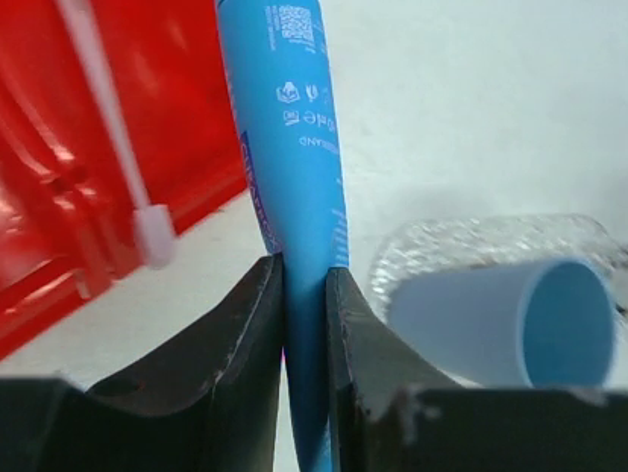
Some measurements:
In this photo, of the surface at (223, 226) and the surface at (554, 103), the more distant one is the surface at (554, 103).
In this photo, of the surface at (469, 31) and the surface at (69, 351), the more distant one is the surface at (469, 31).
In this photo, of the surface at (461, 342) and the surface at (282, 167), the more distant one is the surface at (461, 342).
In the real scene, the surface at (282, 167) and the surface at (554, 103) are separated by 46.2 centimeters, point to point.
